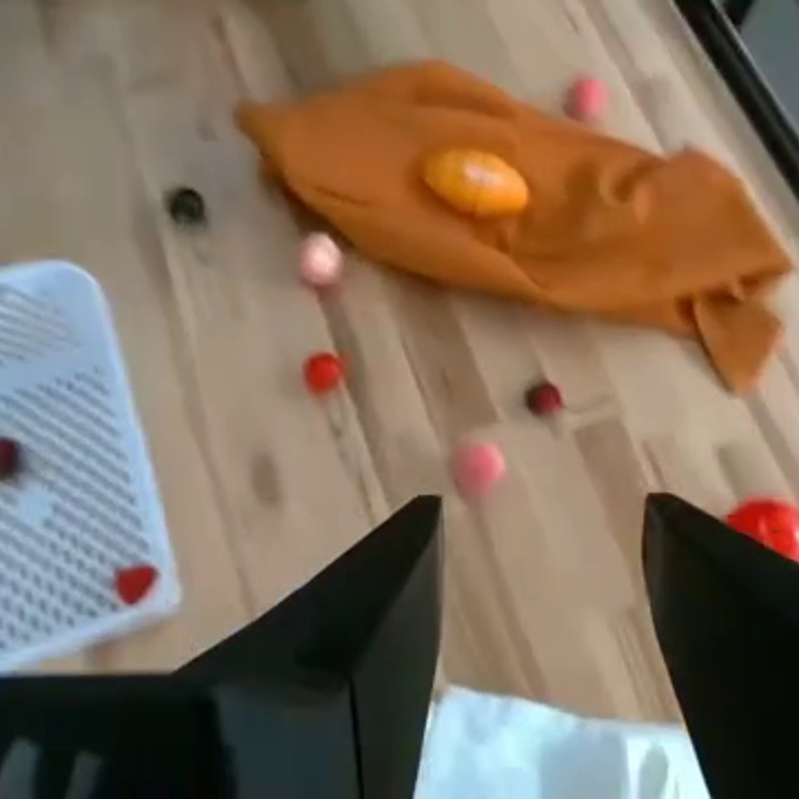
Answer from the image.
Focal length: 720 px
[request] To get to the glossy round red toy fruit near (769, 520), must the red ball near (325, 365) move right or left in the picture?
[reply] right
[request] Compared to the glossy round red toy fruit near (769, 520), is the red ball down or up on screen?
[reply] up
